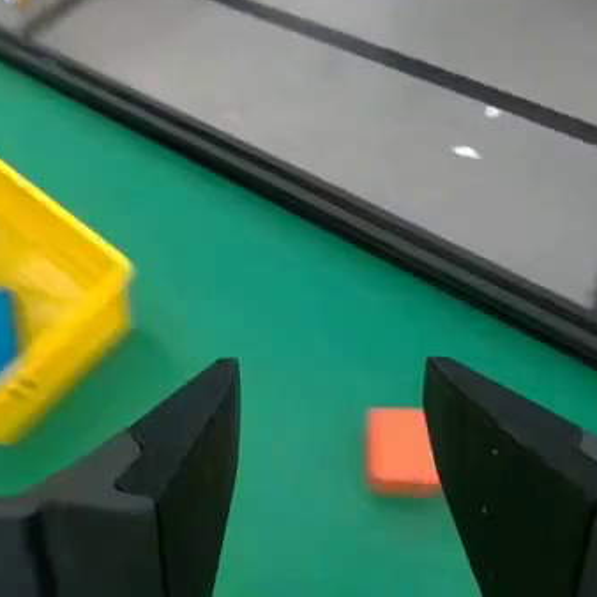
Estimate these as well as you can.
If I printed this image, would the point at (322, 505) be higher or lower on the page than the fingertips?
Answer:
Lower
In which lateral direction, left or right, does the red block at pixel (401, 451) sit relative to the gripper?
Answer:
Right
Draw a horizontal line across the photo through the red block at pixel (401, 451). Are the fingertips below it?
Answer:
No
